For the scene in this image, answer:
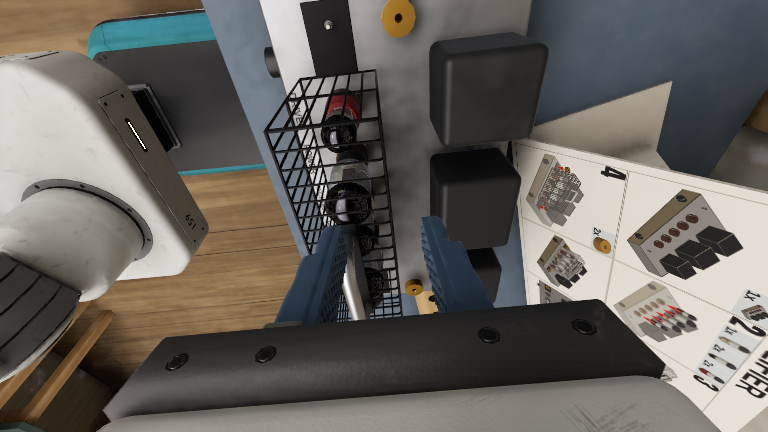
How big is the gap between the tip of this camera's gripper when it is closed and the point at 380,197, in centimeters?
21.4

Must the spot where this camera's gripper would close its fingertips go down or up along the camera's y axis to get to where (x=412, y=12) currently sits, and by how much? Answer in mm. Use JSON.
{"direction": "up", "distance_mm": 177}

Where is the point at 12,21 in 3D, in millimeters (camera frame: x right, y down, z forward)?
(-1125, -589, 914)

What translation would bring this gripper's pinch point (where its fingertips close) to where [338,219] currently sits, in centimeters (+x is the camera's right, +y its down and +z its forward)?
(-3.8, -0.8, 9.0)

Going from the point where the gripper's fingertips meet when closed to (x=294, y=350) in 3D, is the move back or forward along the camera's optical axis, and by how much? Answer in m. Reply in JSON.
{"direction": "back", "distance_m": 0.095}

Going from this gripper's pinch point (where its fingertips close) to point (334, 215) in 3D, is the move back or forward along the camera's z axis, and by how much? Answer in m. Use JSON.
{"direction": "forward", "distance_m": 0.088}

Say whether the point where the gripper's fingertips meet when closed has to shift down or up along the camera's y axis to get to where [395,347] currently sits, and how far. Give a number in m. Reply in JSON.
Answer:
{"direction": "down", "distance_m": 0.018}

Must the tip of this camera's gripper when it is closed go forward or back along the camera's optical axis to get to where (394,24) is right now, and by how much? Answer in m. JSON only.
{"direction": "forward", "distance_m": 0.086}

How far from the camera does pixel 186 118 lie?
85.3cm

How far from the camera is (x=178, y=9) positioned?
91.3cm

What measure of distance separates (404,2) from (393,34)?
24 millimetres

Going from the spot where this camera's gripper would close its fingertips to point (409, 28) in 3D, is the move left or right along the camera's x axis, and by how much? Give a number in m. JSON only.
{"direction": "right", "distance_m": 0.022}

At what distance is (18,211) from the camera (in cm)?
36.9

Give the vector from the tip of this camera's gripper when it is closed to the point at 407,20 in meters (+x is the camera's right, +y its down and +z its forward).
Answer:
(0.020, -0.172, 0.085)

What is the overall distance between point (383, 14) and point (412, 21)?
2.4cm

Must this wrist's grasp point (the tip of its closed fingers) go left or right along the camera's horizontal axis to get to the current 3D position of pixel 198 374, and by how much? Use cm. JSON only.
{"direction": "left", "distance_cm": 4.0}

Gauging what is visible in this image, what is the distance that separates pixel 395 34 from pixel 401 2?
2.2cm

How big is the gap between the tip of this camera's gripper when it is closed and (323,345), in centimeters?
9.7

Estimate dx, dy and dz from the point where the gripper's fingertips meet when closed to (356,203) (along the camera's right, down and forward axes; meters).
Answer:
(-0.022, -0.022, 0.083)

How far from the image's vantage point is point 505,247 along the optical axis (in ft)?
1.745
